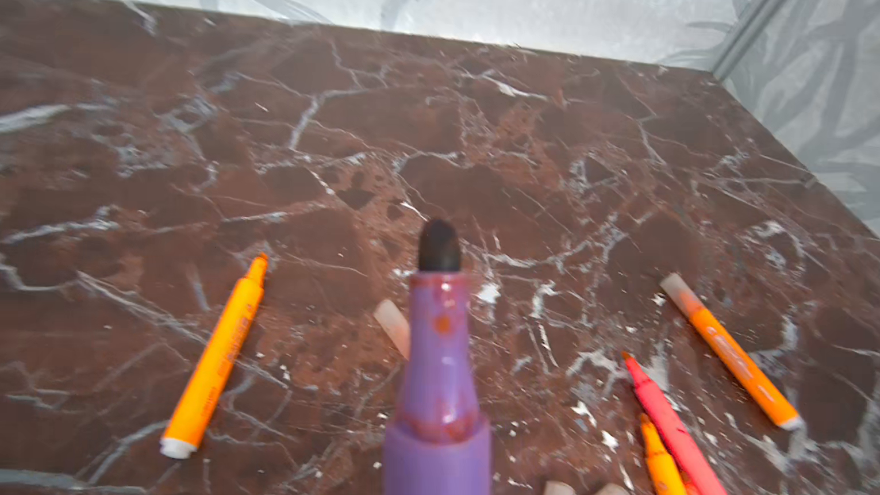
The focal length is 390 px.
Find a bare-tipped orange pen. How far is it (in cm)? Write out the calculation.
Position in the image: (215, 359)
Edge pixels: (172, 457), (268, 261)
Size in pixels = √((268 - 172)² + (457 - 261)²) = 218 px
Real size ≈ 11.8 cm
Depth = focal length · real size / size in pixels = 390 · 11.8 / 218 = 21.1 cm
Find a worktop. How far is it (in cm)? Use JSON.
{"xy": [68, 201], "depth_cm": 25.5}
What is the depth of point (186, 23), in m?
0.390
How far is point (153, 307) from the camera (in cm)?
23.1
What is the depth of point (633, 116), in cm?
50.9
